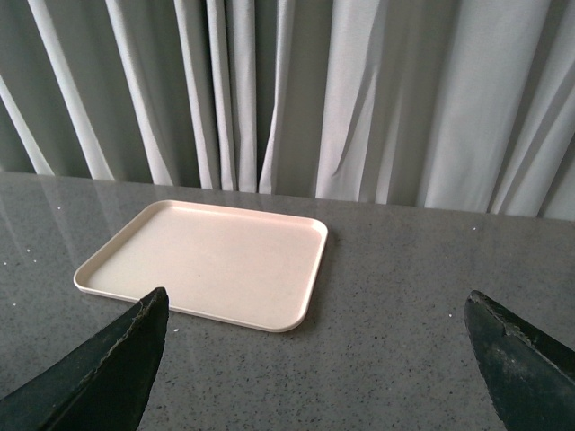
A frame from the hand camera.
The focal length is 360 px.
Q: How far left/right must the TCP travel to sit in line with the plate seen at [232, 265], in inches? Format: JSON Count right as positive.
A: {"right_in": -3.3}
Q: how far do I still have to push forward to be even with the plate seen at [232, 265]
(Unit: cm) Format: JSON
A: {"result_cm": 31.5}
